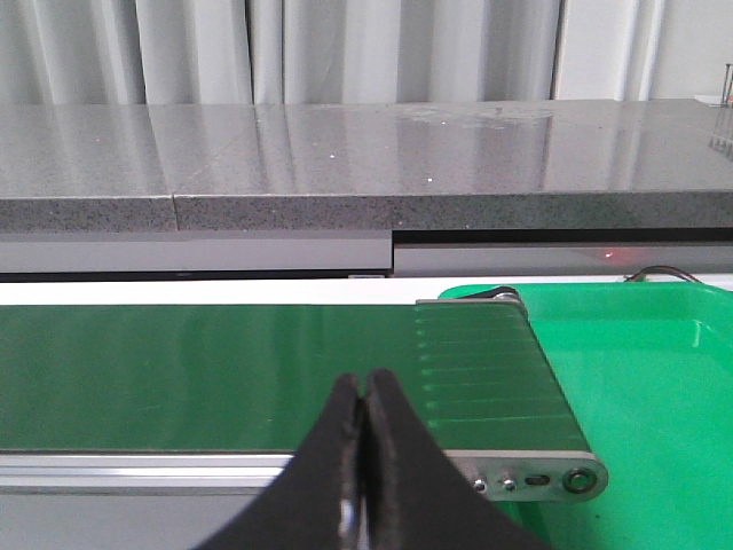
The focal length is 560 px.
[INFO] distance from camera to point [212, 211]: 57.7cm
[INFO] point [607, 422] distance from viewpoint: 39.1cm
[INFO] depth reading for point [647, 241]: 59.6cm
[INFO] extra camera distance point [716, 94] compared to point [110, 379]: 77.7cm
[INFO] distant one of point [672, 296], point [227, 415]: Point [672, 296]
